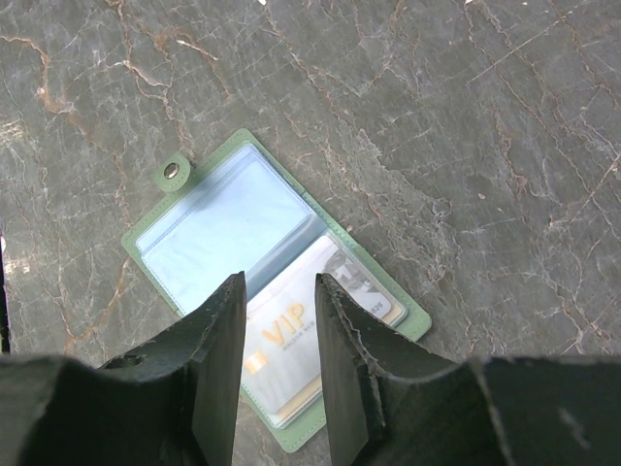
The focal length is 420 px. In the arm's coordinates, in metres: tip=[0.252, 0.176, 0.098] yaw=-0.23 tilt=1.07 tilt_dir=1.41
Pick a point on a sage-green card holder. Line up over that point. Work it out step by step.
Sage-green card holder: at (236, 220)
Going straight down, the gripper lands at: (302, 291)
Error right in the image ≈ -0.038 m
Error up in the image ≈ 0.041 m
Image right, in the arm's axes = (cos(yaw), sin(yaw)) = (cos(-0.23), sin(-0.23)) = (0.974, -0.228)
Image up, in the arm's axes = (-sin(yaw), cos(yaw)) = (0.228, 0.974)
Move = error right * image right + error up * image up = -0.038 * (0.974, -0.228) + 0.041 * (0.228, 0.974) = (-0.028, 0.049) m
Goal = tip + move = (0.252, 0.176) + (-0.028, 0.049) = (0.224, 0.225) m
Length of the move = sqrt((-0.028)^2 + 0.049^2) = 0.056 m
Lined up to begin with (within 0.02 m)? 0.056 >= 0.02, so no
